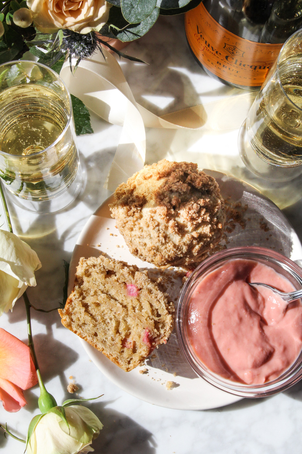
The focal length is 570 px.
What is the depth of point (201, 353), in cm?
36.8
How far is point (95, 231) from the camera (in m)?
0.40
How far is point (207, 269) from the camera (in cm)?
37.9
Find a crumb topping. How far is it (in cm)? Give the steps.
Position in the image: (169, 213)
Edge pixels: (111, 204), (224, 222)
Apparent size = √((224 - 111)² + (222 - 204)²) = 114 px
Physical size ≈ 7.2 cm
Depth = focal length × physical size / apparent size = 570 × 7.2 / 114 = 36.0 cm
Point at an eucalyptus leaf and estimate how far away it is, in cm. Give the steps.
Position in the image: (137, 28)
Edge pixels: (117, 38), (159, 13)
Apparent size = √((159 - 117)² + (38 - 13)²) = 49 px
Physical size ≈ 2.9 cm
Depth = focal length × physical size / apparent size = 570 × 2.9 / 49 = 33.7 cm
